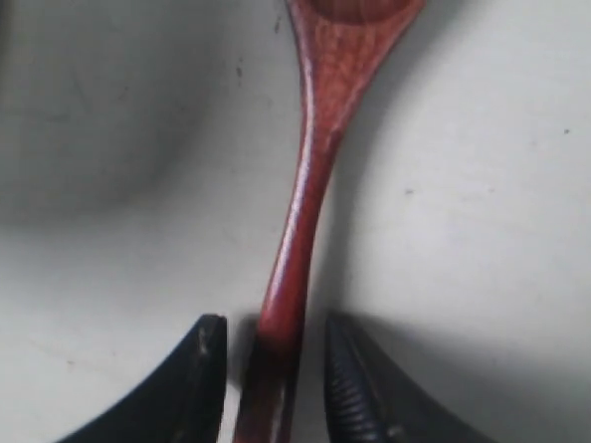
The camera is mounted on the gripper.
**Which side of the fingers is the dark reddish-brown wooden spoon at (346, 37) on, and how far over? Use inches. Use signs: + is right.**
0.6

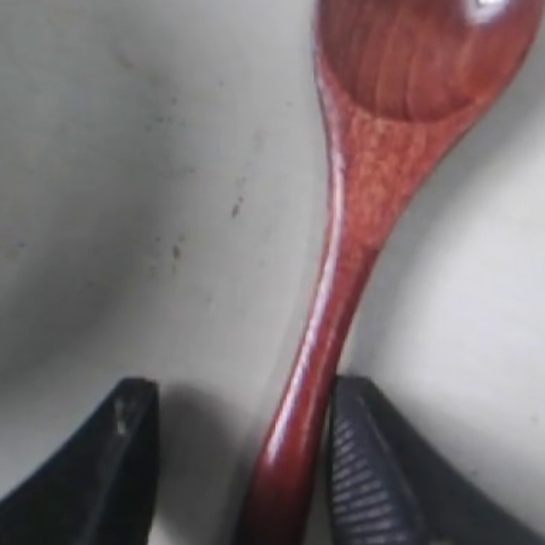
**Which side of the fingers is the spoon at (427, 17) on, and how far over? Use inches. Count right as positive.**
1.1

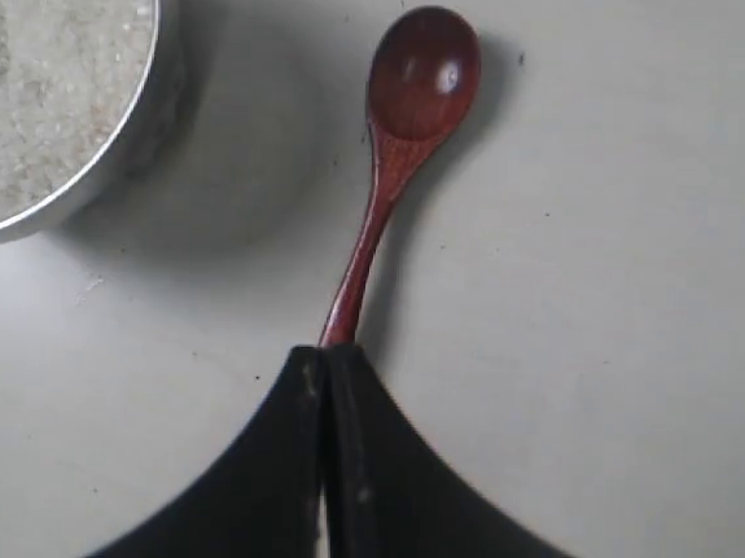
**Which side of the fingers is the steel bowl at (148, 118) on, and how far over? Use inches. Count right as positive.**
-2.2

